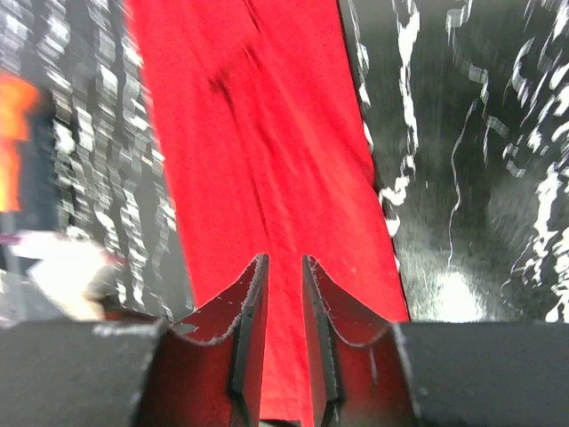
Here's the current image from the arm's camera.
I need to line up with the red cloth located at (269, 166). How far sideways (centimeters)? 1.6 left
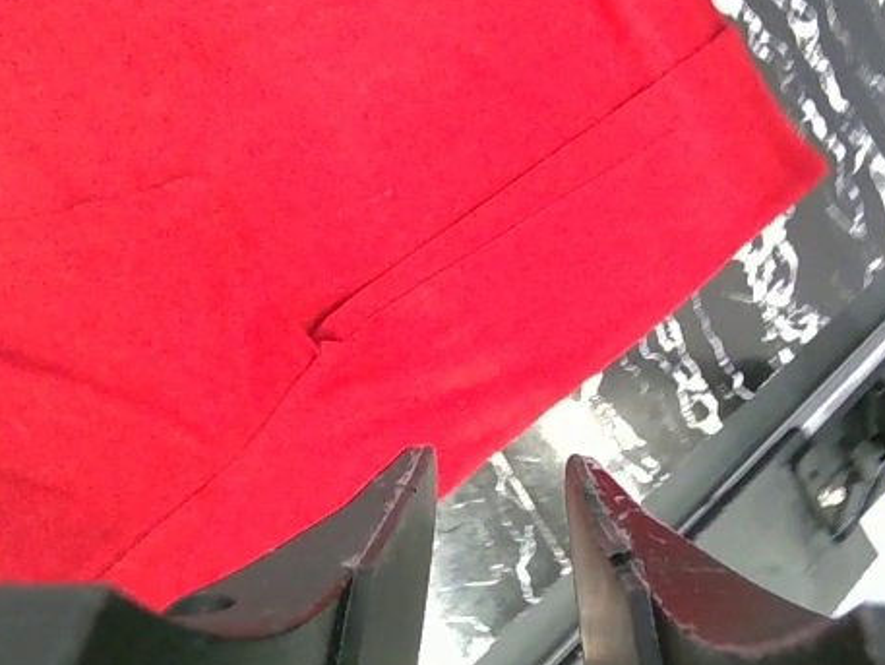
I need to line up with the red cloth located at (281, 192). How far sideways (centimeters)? 11.4 left
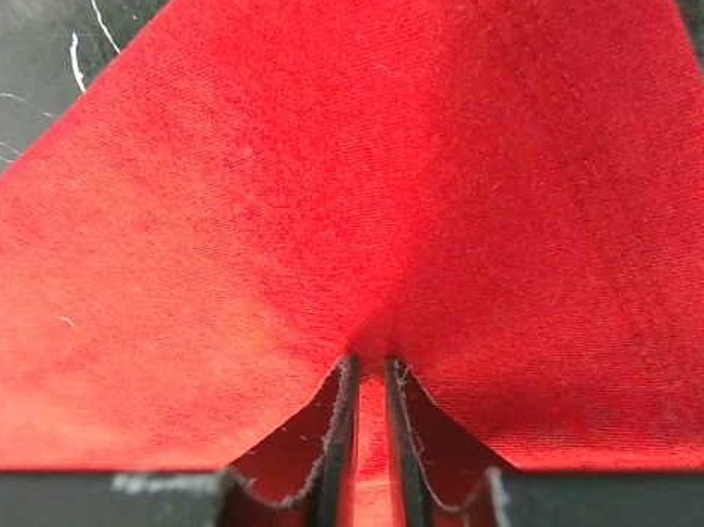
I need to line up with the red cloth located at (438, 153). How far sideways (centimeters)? 1.4 right
